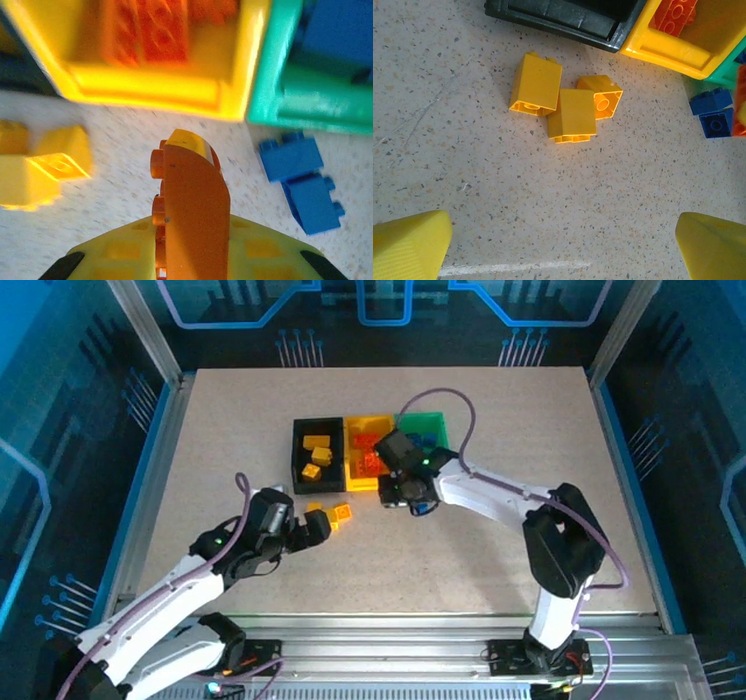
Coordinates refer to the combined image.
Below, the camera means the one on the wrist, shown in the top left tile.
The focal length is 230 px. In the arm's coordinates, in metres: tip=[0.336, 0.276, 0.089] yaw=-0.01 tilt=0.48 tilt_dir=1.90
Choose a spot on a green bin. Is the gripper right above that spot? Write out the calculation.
Green bin: pixel (274, 87)
Going straight down, the gripper lands at: (190, 227)
Error right in the picture ≈ 0.038 m
Error up in the picture ≈ 0.061 m
Picture right, in the arm's axes = (cos(yaw), sin(yaw)) = (cos(-0.01), sin(-0.01)) = (1.000, -0.010)
Picture up, in the arm's axes = (-sin(yaw), cos(yaw)) = (0.010, 1.000)
Move = error right * picture right + error up * picture up = 0.038 * (1.000, -0.010) + 0.061 * (0.010, 1.000) = (0.039, 0.061) m
Goal = tip + move = (0.336, 0.276) + (0.039, 0.061) = (0.375, 0.337) m
Length of the move = sqrt(0.039^2 + 0.061^2) = 0.072 m
Lined up (within 0.02 m)? 0.072 >= 0.02, so no
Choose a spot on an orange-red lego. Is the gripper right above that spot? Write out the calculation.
Orange-red lego: pixel (192, 199)
Going straight down, the gripper lands at: (190, 227)
Error right in the picture ≈ 0.005 m
Error up in the picture ≈ 0.017 m
Picture right, in the arm's axes = (cos(yaw), sin(yaw)) = (cos(-0.01), sin(-0.01)) = (1.000, -0.010)
Picture up, in the arm's axes = (-sin(yaw), cos(yaw)) = (0.010, 1.000)
Move = error right * picture right + error up * picture up = 0.005 * (1.000, -0.010) + 0.017 * (0.010, 1.000) = (0.005, 0.017) m
Goal = tip + move = (0.336, 0.276) + (0.005, 0.017) = (0.341, 0.293) m
Length of the move = sqrt(0.005^2 + 0.017^2) = 0.018 m
Lined up (within 0.02 m)? 0.018 < 0.02, so yes
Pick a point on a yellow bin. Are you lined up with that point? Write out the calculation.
Yellow bin: pixel (158, 87)
Going straight down, the gripper lands at: (190, 227)
Error right in the picture ≈ -0.025 m
Error up in the picture ≈ 0.067 m
Picture right, in the arm's axes = (cos(yaw), sin(yaw)) = (cos(-0.01), sin(-0.01)) = (1.000, -0.010)
Picture up, in the arm's axes = (-sin(yaw), cos(yaw)) = (0.010, 1.000)
Move = error right * picture right + error up * picture up = -0.025 * (1.000, -0.010) + 0.067 * (0.010, 1.000) = (-0.024, 0.067) m
Goal = tip + move = (0.336, 0.276) + (-0.024, 0.067) = (0.312, 0.343) m
Length of the move = sqrt((-0.024)^2 + 0.067^2) = 0.071 m
Lined up (within 0.02 m)? 0.071 >= 0.02, so no
